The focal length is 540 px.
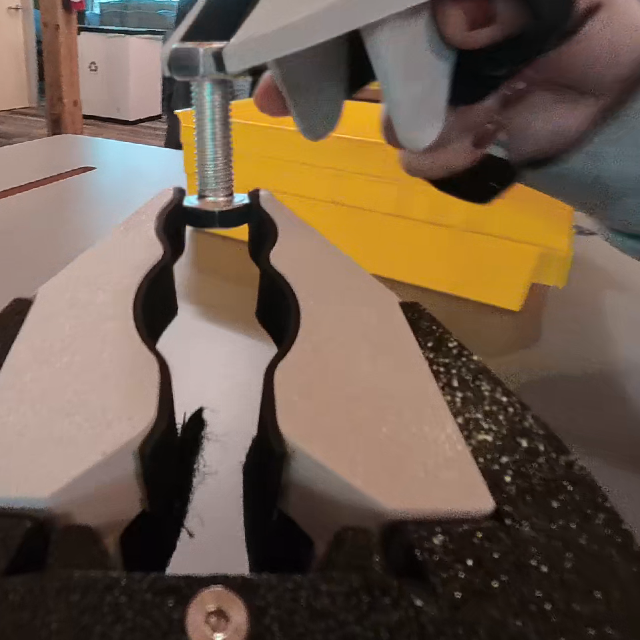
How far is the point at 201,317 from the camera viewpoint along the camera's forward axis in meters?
0.33

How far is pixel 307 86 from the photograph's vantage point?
16.5 centimetres

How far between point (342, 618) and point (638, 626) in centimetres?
3.0

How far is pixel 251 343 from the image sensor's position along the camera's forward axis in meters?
0.31

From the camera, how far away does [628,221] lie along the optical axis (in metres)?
0.24

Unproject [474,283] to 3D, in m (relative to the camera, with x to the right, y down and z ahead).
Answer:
(0.097, -0.029, 0.394)

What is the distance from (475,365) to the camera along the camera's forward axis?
91 mm

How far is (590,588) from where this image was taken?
67 millimetres

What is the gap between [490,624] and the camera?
0.06 meters

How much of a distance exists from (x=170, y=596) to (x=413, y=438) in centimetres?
3.8

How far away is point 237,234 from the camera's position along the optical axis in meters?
0.45

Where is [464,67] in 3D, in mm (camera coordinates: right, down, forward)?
(39, -74, 158)

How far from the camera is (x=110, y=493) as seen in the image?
6.7 cm

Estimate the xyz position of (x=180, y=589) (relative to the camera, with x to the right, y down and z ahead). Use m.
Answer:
(-0.014, 0.026, 0.054)
